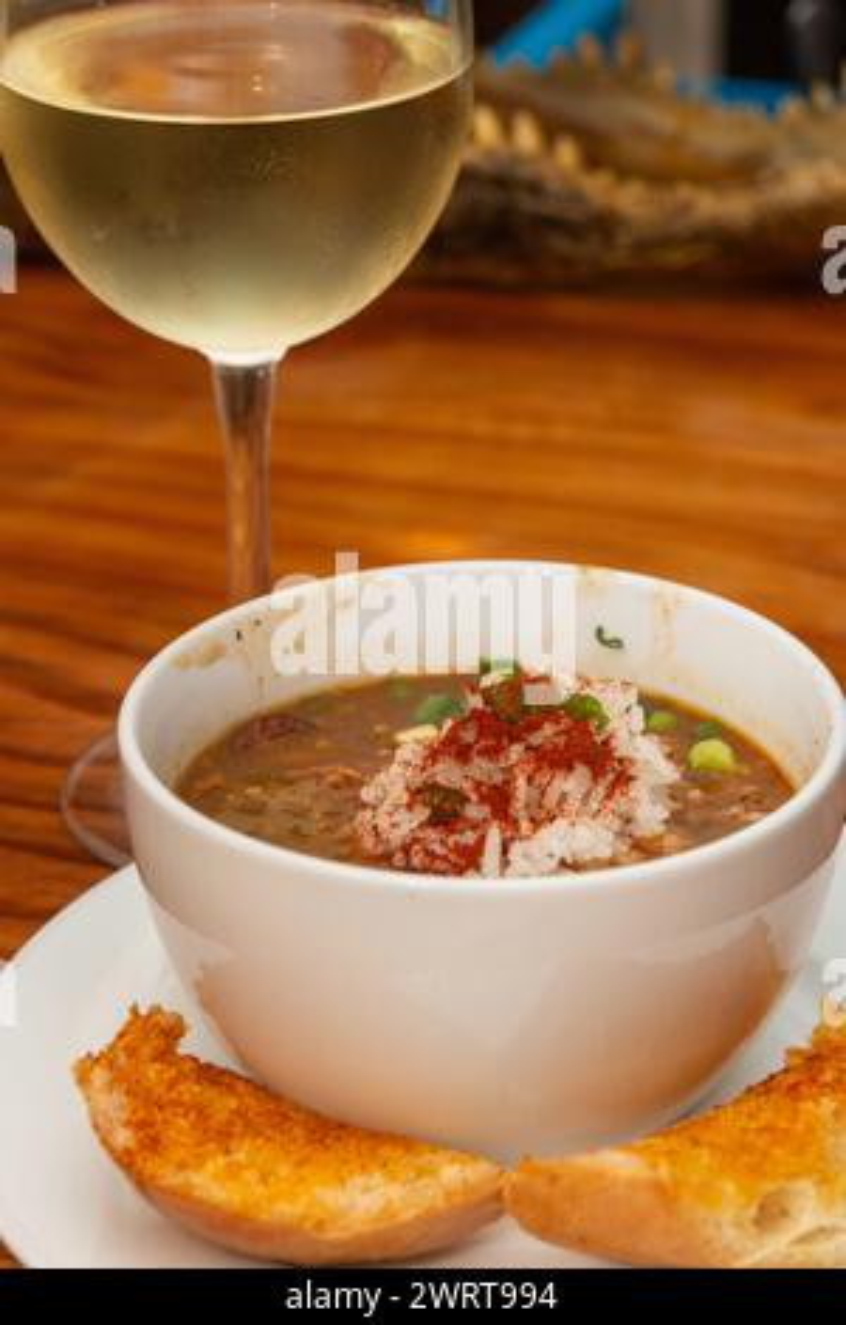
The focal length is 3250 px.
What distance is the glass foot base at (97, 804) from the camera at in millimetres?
652 millimeters.
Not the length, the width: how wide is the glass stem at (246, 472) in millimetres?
9 millimeters.
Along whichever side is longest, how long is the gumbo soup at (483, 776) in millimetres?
99 millimeters.
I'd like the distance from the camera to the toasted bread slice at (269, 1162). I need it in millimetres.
501 millimeters.
